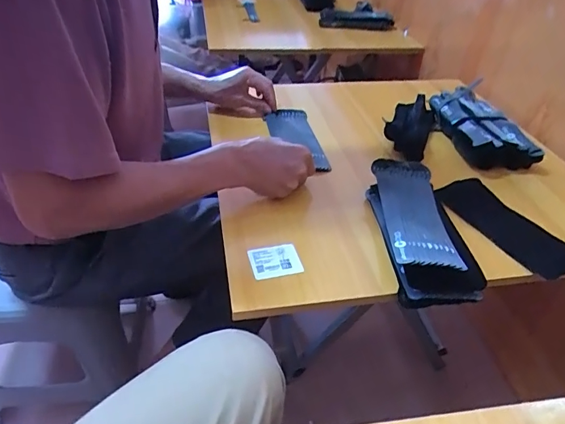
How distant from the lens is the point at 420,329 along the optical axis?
94.6 centimetres

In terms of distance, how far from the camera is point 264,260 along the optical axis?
530 millimetres

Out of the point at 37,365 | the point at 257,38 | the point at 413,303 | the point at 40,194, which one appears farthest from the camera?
the point at 257,38

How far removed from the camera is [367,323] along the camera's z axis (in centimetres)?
95.4

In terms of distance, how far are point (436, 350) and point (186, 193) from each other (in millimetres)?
709

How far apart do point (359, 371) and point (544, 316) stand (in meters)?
0.41

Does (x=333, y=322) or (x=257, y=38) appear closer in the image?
(x=333, y=322)

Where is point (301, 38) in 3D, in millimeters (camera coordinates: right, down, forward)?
(82, -747, 1860)

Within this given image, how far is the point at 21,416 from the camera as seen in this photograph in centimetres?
81.7

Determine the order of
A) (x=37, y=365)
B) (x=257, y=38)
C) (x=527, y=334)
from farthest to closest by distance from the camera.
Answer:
(x=257, y=38) > (x=527, y=334) > (x=37, y=365)

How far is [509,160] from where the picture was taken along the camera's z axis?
71.2 cm

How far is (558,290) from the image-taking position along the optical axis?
829 millimetres

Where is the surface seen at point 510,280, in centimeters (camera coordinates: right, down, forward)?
(28.5, 8.6, 53.9)

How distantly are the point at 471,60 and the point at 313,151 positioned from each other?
63.6 centimetres

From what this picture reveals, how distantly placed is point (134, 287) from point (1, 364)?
0.30 meters

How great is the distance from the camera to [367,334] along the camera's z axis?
0.97 meters

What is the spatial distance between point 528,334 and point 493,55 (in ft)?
1.92

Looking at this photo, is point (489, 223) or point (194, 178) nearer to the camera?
point (194, 178)

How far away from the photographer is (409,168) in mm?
610

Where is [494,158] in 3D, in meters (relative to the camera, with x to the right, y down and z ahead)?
(0.345, -0.087, 0.701)

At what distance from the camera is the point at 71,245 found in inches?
22.05

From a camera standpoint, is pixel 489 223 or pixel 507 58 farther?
pixel 507 58

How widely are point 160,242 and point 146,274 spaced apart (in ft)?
0.18
